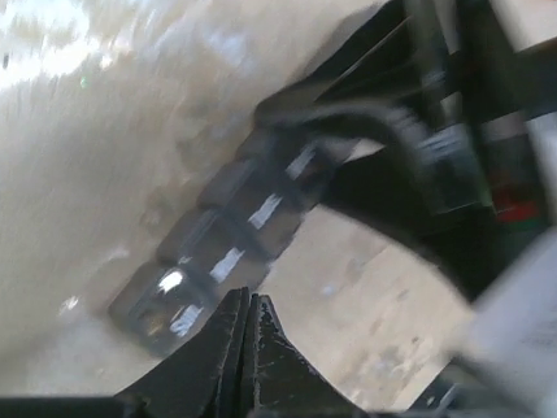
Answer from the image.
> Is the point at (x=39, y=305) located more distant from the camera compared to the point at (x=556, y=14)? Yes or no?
No
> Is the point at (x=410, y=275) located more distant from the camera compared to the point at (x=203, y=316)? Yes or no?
Yes
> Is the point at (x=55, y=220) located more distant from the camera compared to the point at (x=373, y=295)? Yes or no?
No
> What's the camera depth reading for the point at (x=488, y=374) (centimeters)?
9.0 centimeters
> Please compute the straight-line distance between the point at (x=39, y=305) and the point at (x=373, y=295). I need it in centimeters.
18.3 centimeters
